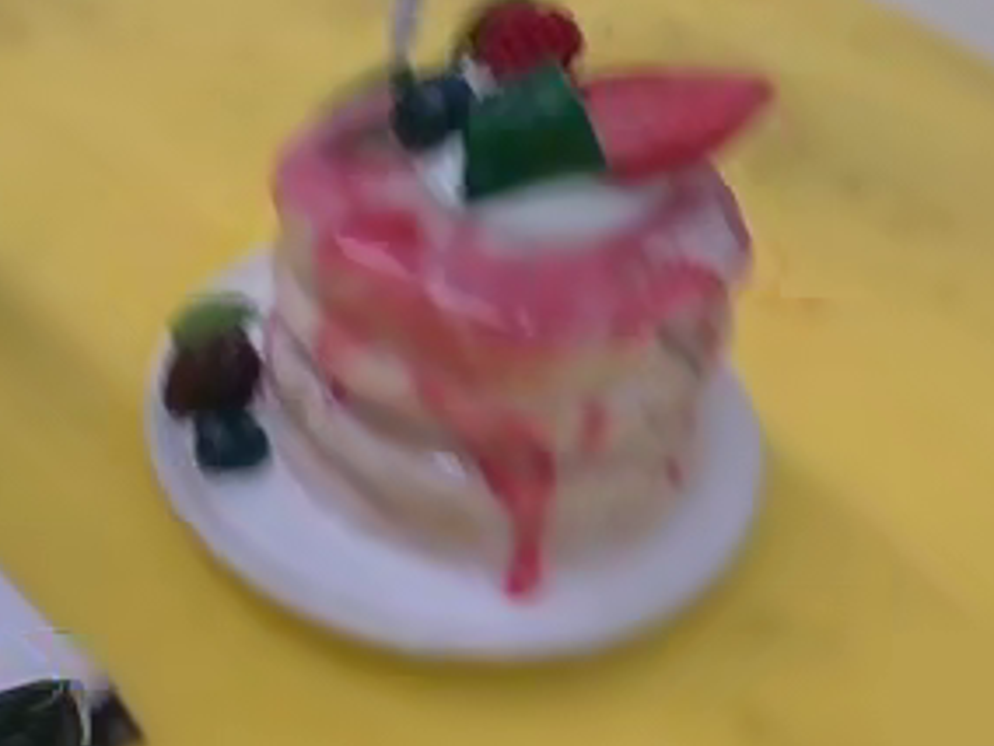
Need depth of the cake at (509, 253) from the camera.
21.3 centimetres.
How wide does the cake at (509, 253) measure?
7.8 centimetres.
